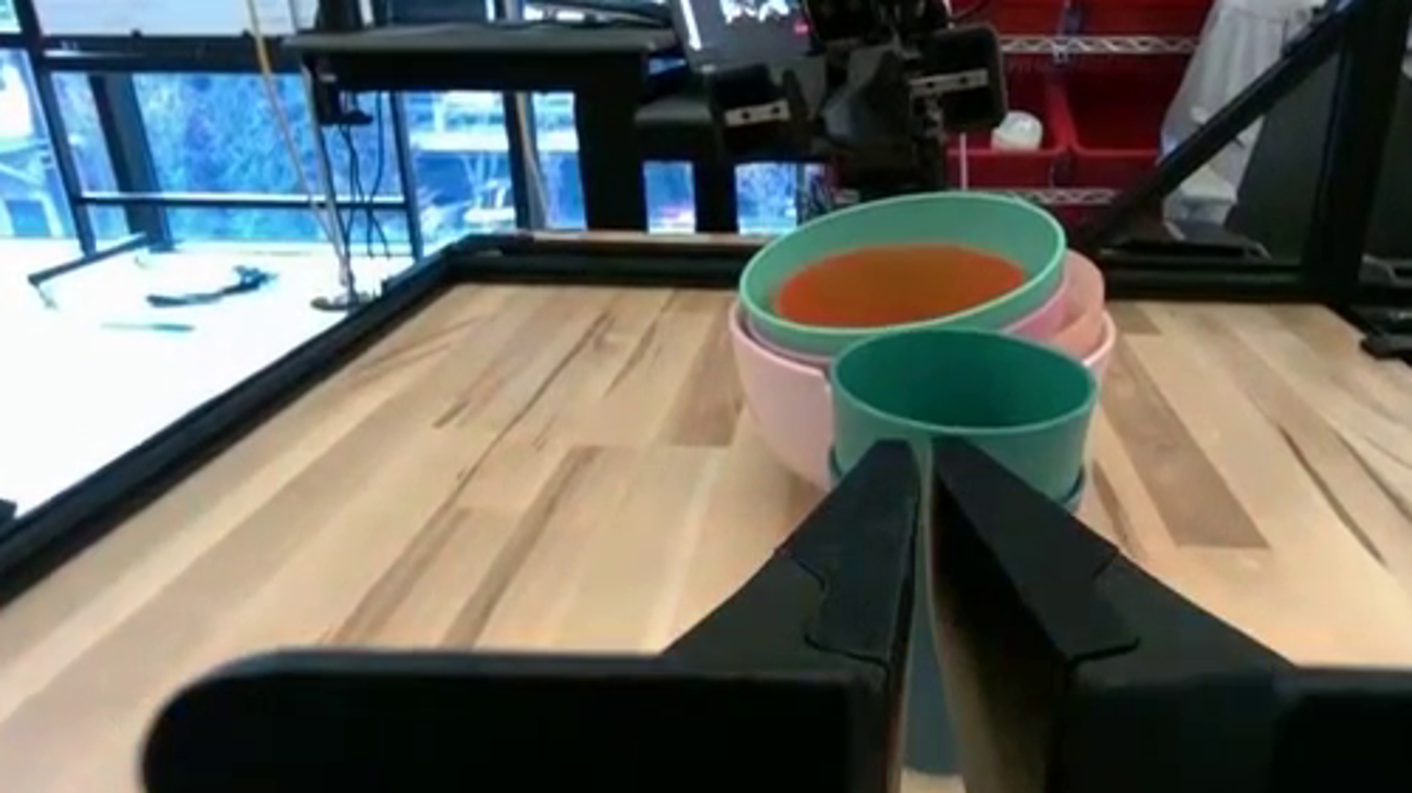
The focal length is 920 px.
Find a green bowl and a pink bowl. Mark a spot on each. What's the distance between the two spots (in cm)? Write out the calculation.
Green bowl: pixel (998, 224), depth ≈ 46.0 cm
Pink bowl: pixel (783, 382), depth ≈ 38.5 cm
Offset across the image ≈ 12.9 cm
Depth offset = 46.0 - 38.5 = 7.5 cm
Total distance = sqrt(offset across the image^2 + depth offset^2) = sqrt(12.9^2 + 7.5^2) = 14.9 cm
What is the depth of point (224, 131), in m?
3.221
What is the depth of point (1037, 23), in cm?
205.3
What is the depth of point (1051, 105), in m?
2.147
